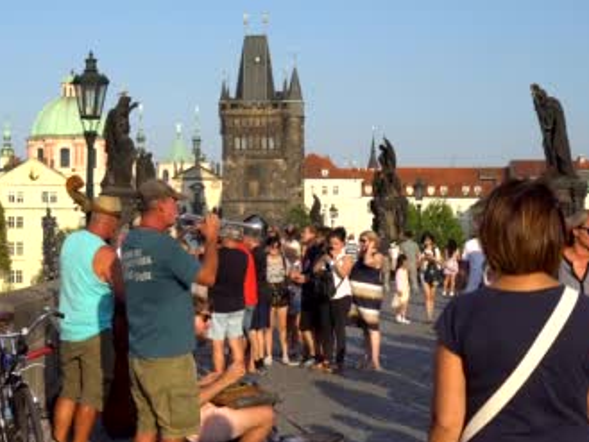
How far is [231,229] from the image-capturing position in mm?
13113

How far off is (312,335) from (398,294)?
714cm

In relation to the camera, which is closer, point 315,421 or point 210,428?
point 210,428

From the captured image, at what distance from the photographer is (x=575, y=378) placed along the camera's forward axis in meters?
3.53

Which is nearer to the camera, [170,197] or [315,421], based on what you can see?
[170,197]

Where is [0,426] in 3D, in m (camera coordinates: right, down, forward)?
(-1.30, 0.91, 6.08)

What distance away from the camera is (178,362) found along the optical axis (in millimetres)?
6524

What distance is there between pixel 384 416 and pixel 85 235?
4128mm

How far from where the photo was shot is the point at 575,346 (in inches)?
139

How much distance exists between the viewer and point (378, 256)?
1520cm

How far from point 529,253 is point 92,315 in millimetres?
4505

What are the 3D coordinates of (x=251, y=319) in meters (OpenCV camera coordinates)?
(-0.45, 1.03, 14.46)

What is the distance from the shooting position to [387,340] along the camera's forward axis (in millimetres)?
18686

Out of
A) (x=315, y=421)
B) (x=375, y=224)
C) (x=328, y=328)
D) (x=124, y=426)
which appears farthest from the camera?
(x=375, y=224)

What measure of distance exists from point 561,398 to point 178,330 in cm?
320

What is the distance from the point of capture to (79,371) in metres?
7.79

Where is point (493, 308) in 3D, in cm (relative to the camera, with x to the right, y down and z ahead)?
(50, 22, 356)

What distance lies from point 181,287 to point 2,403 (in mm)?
980

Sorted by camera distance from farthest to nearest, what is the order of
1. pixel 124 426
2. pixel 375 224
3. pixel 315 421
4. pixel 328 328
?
pixel 375 224 → pixel 328 328 → pixel 315 421 → pixel 124 426

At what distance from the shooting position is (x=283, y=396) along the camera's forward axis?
12.2 m

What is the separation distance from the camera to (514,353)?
11.5 ft

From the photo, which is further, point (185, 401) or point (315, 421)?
point (315, 421)

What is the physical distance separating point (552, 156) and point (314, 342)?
15.5ft
